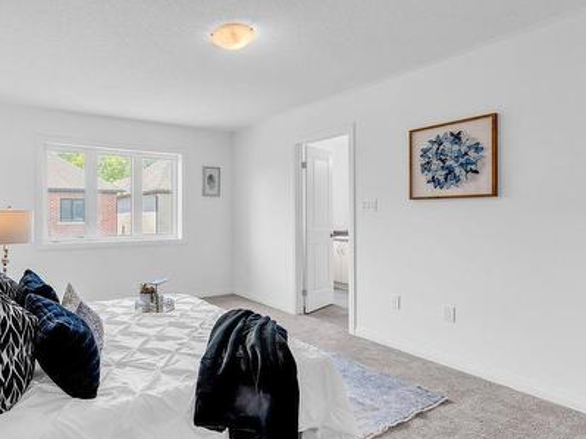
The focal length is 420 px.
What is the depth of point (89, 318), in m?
2.270
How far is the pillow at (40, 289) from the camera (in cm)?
221.5
